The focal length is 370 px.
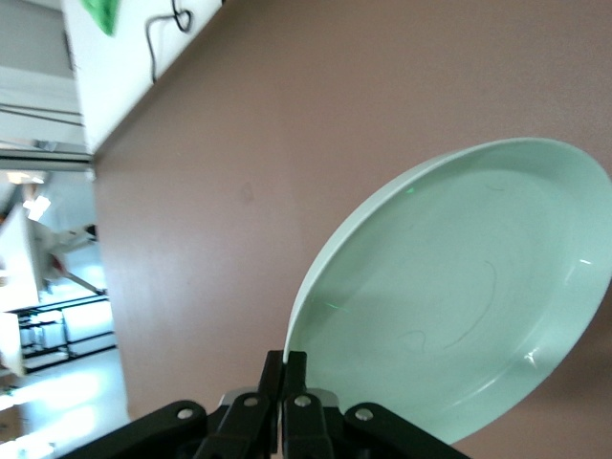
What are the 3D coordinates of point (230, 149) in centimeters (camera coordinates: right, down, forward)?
(-11.7, -12.6, 55.8)

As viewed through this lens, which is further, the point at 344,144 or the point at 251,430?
the point at 344,144

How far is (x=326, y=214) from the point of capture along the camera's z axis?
442mm

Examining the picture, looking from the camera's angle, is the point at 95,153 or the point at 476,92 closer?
the point at 476,92

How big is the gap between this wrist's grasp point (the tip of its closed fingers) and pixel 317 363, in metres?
0.02

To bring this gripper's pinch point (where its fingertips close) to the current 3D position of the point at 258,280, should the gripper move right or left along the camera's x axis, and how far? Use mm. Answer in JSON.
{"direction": "left", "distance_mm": 63}

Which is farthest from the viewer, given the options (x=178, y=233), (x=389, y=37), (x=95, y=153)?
(x=95, y=153)

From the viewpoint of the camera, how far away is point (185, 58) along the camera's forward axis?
2.025ft

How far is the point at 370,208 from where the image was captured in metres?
0.14

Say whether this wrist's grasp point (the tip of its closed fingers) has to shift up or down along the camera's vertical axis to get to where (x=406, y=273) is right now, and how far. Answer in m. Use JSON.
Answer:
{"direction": "up", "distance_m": 0.043}

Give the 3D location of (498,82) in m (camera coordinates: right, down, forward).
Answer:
(0.155, -0.123, 0.300)

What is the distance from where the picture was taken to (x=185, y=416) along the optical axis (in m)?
0.11

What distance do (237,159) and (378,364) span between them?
0.42 m

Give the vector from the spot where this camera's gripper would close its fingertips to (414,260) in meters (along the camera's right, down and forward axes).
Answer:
(0.059, -0.050, 0.007)

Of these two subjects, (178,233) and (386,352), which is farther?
(178,233)

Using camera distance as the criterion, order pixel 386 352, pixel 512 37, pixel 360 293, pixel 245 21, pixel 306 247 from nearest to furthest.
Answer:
pixel 360 293 < pixel 386 352 < pixel 512 37 < pixel 306 247 < pixel 245 21

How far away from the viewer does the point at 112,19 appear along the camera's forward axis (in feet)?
2.63

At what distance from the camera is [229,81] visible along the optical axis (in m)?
0.54

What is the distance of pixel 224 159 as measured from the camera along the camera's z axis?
572 millimetres

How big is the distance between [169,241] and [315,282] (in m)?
0.64

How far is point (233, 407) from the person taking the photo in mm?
114

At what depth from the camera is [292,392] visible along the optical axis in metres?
0.12

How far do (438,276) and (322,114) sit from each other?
29.9cm

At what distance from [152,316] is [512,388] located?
0.77m

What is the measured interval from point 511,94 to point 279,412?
0.971 ft

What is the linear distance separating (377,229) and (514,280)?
0.300 ft

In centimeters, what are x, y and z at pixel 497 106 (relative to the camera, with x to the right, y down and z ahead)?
(15.5, -10.4, 30.2)
